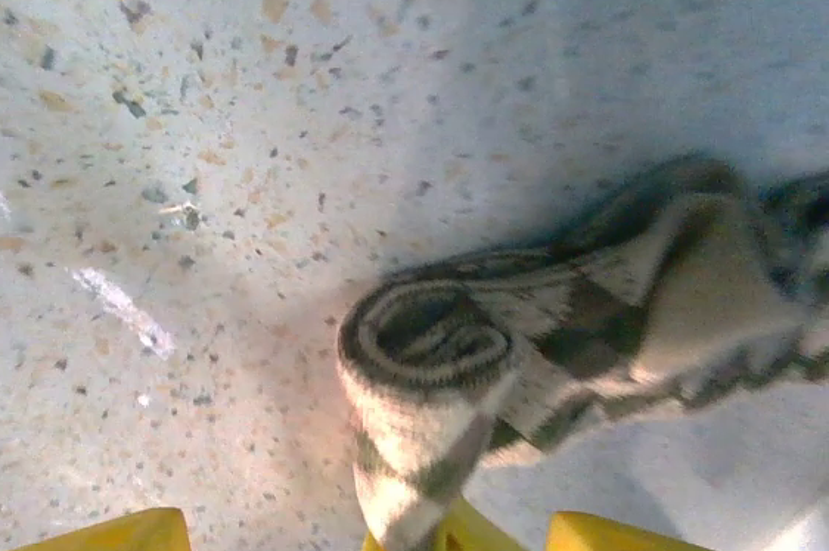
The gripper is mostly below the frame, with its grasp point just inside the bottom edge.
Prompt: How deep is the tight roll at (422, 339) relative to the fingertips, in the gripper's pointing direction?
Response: 37 millimetres

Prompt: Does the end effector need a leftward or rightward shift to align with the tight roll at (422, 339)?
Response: Right

